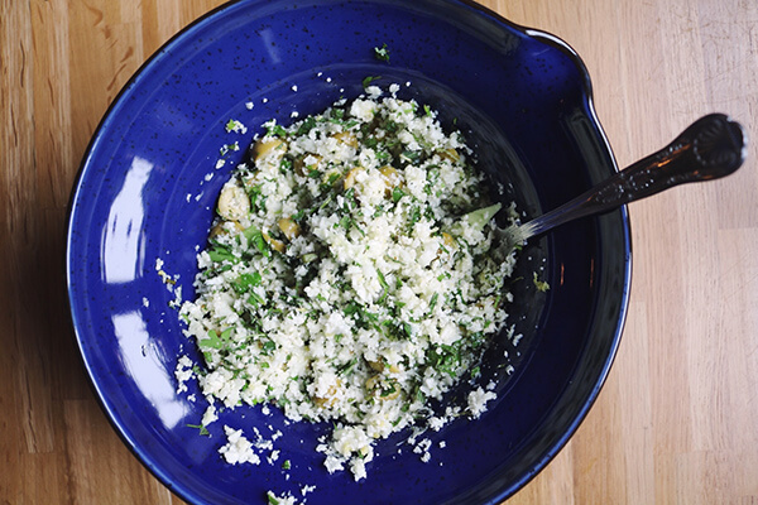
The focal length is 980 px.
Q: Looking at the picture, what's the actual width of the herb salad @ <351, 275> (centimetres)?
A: Somewhere near 16.8 cm.
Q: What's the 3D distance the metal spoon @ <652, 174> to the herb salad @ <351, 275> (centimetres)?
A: The distance is about 16.4 cm.
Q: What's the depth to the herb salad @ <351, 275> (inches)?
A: The depth is 20.5 in.
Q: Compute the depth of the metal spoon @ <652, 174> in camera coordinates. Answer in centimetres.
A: About 44.9 cm from the camera.
